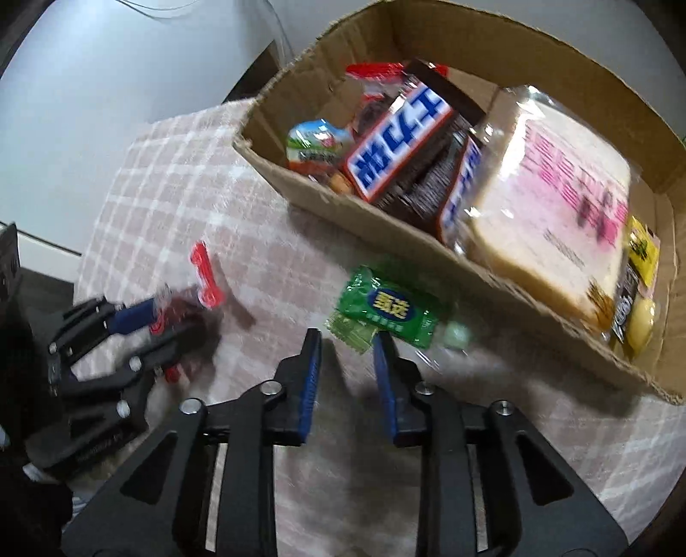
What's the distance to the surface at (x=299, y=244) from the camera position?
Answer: 14 cm
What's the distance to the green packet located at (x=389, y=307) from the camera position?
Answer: 12 cm
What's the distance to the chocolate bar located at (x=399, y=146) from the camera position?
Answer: 9 cm
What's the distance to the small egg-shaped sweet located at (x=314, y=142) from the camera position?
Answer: 12 cm
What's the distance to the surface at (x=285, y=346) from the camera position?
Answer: 13 cm
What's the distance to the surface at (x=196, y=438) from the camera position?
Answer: 5 cm
